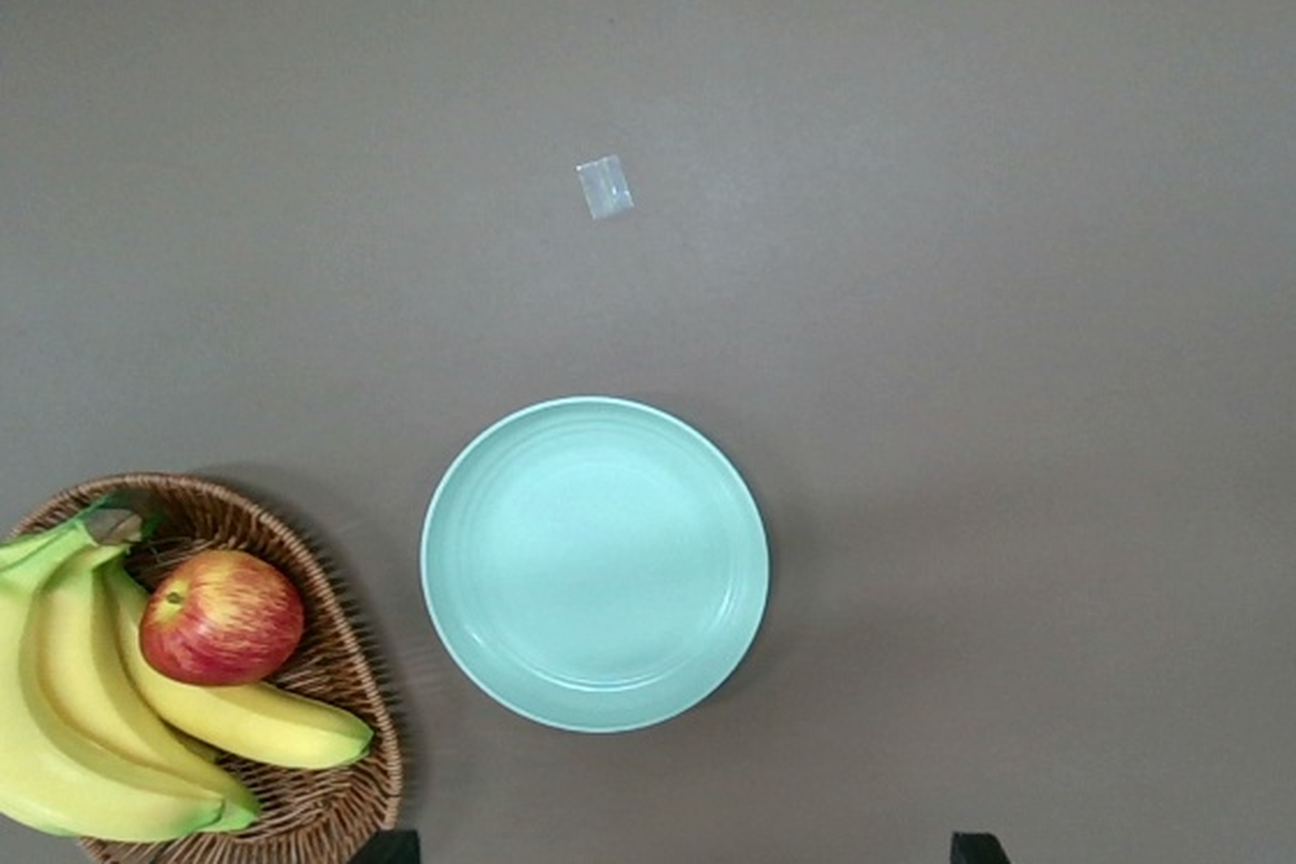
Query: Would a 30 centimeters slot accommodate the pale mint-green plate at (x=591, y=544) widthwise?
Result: yes
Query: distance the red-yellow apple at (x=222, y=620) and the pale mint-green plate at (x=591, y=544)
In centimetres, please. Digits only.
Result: 19.6
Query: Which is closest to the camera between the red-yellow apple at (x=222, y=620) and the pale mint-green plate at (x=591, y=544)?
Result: red-yellow apple
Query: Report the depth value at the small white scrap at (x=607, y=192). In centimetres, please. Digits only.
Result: 49.6
